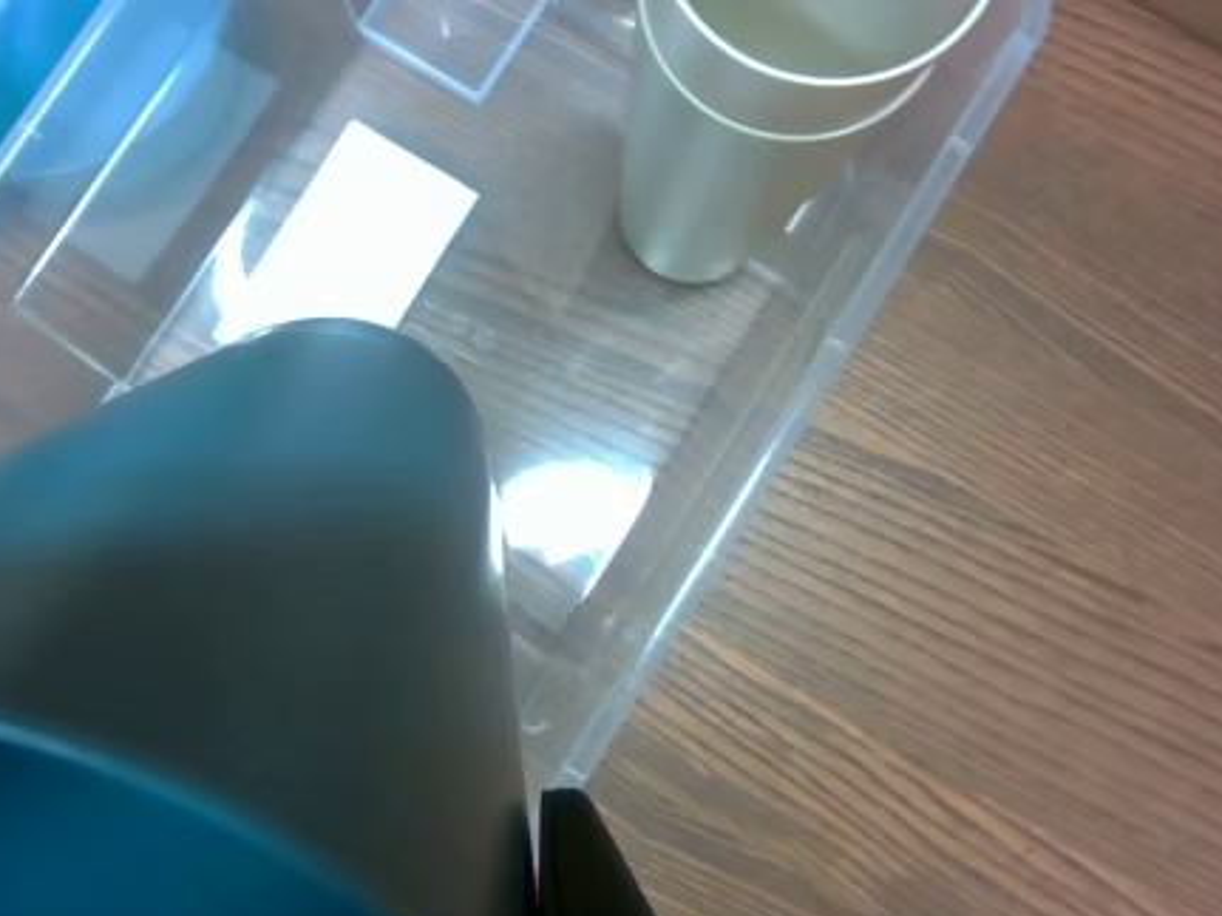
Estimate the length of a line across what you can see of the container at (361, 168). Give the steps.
Actual span ≈ 27.0 cm
Edge pixels: (72, 51), (762, 482)
Span in the image = √((762 − 72)² + (482 − 51)²) = 814 px
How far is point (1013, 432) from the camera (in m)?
0.43
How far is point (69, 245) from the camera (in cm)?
35.1
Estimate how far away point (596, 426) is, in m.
0.43
